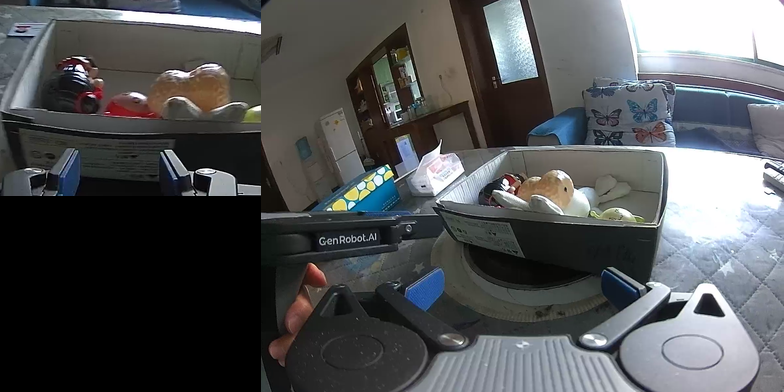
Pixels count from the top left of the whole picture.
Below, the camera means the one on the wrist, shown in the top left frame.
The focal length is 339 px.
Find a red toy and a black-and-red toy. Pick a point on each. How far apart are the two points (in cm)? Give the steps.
Red toy: at (129, 104), depth ~ 30.0 cm
Black-and-red toy: at (72, 91), depth ~ 31.2 cm
Offset in the image plane ~ 5.3 cm
Depth offset = 31.2 - 30.0 = 1.2 cm
Straight-line distance = sqrt(offset in the image plane**2 + depth offset**2) = sqrt(5.3**2 + 1.2**2) = 5.4 cm
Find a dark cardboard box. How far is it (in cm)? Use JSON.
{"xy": [254, 47], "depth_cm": 41.9}
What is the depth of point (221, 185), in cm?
9.8
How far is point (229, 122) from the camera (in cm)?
24.7
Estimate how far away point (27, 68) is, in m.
0.305
